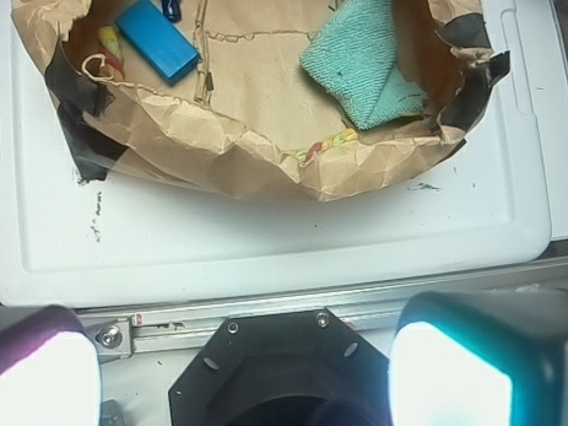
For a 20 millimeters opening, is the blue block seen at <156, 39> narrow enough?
no
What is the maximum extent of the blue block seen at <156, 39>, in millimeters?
66 millimeters
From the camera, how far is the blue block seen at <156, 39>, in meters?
0.292 meters
